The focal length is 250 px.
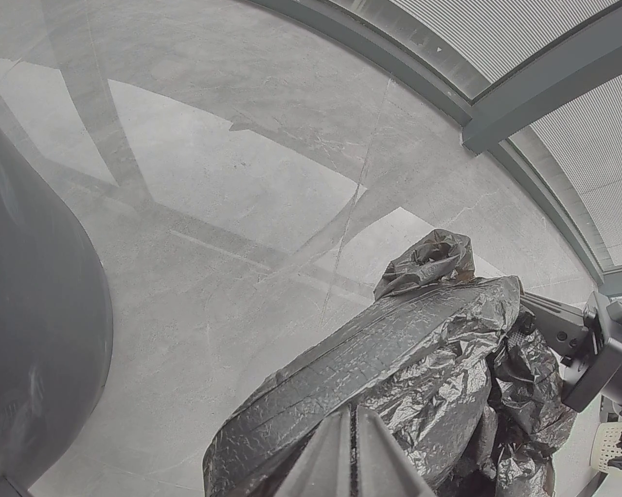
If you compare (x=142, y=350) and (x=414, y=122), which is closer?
(x=142, y=350)

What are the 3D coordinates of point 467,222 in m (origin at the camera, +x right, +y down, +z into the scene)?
(0.366, -0.070, 0.524)

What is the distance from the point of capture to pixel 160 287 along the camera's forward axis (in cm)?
29.4

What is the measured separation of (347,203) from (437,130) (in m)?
0.40

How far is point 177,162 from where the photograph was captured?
1.127ft

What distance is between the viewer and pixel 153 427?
0.24 metres

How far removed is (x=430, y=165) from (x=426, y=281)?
1.596ft

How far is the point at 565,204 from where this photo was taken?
2.420 ft

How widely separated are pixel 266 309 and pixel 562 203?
4.012 ft

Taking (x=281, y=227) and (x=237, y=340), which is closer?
(x=237, y=340)

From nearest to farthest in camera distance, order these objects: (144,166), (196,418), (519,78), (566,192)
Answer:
1. (196,418)
2. (144,166)
3. (519,78)
4. (566,192)

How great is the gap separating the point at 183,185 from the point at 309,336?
0.27m

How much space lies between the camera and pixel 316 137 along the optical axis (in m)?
0.44

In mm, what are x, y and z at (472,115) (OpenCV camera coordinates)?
(459, -409, 607)

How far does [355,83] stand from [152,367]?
649mm

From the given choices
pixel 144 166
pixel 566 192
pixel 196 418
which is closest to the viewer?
pixel 196 418

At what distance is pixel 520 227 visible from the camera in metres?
0.63

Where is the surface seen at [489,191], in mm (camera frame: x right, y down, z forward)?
(505, -179, 606)

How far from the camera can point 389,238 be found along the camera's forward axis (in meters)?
0.43

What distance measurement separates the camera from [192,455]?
0.24 meters

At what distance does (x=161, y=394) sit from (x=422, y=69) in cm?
88.9

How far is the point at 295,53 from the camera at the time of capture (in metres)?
0.49

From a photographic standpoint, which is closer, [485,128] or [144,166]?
[144,166]
